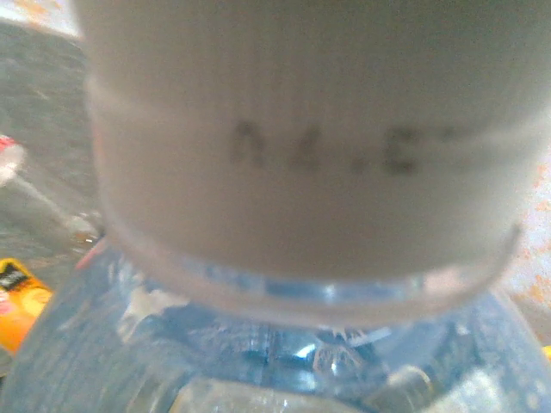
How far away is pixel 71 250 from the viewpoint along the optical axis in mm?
353

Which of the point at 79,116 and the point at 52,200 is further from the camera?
the point at 79,116

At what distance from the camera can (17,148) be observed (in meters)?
0.324

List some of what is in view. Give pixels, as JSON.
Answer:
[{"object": "white cap", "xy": [310, 146]}, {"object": "clear plastic bottle", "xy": [258, 343]}]

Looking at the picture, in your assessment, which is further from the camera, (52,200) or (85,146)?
(85,146)

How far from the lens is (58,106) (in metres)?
0.409

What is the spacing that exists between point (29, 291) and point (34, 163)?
0.161 metres

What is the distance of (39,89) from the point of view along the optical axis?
40.5 centimetres

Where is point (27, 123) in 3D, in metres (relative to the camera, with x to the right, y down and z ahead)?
(-0.278, -0.096, 0.383)

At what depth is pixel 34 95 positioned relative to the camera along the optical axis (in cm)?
39.9

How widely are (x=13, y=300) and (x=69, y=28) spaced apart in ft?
1.210

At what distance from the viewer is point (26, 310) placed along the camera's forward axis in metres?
0.268

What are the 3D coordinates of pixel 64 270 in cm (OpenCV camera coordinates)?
(-21.1, 6.5, 34.3)

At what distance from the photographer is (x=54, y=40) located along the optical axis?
441 mm

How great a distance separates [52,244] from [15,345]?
0.112 m

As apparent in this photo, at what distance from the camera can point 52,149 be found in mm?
385

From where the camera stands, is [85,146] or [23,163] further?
[85,146]

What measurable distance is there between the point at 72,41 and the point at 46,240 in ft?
0.924
